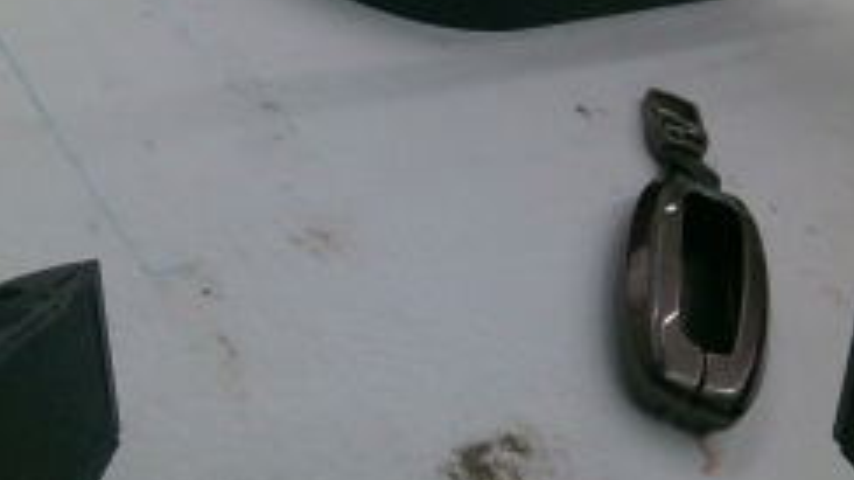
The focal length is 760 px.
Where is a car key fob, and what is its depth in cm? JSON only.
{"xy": [694, 275], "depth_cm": 20.7}
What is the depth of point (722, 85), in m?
0.33
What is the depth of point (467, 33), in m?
0.30
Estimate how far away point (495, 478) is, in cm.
16.2
